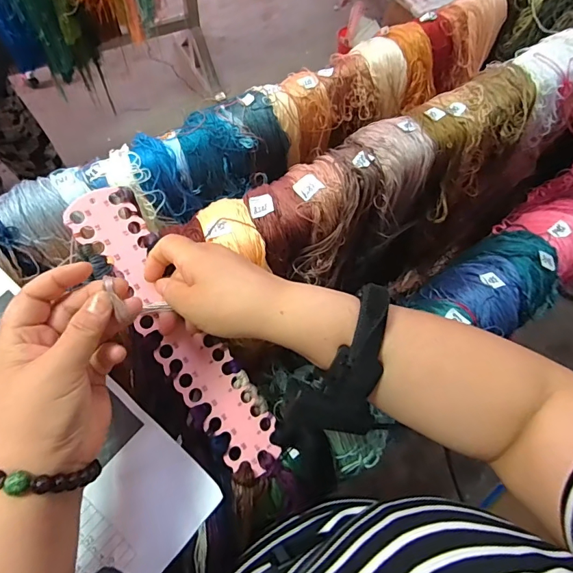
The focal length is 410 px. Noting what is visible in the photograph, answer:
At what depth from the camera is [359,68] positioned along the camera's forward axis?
59.9cm

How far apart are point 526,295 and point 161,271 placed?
413mm

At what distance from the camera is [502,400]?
29.8 cm

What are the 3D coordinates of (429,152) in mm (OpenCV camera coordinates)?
(173, -164, 485)

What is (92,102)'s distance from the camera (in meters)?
1.690

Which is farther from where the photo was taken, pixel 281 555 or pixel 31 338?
pixel 281 555

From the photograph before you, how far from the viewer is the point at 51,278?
274 millimetres

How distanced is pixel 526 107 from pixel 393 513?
536 millimetres

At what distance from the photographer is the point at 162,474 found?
363 millimetres

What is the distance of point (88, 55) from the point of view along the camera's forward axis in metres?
1.487

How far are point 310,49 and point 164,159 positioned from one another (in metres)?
1.987

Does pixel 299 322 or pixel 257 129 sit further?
pixel 257 129

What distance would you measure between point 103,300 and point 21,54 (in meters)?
1.520

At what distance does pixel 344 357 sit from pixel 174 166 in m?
0.354

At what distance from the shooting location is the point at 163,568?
353mm

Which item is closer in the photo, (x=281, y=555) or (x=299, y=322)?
(x=299, y=322)

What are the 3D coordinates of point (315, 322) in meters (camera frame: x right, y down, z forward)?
(0.020, 0.025, 0.307)

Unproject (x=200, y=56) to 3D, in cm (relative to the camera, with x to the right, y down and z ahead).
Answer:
(-41.5, -111.3, 184.1)

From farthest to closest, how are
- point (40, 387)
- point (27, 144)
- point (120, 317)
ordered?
point (27, 144) > point (120, 317) > point (40, 387)

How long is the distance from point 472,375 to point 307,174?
258mm

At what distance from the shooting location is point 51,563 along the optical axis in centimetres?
25.1

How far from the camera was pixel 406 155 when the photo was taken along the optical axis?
47.2 centimetres

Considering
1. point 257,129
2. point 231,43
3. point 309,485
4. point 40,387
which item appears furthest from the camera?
point 231,43
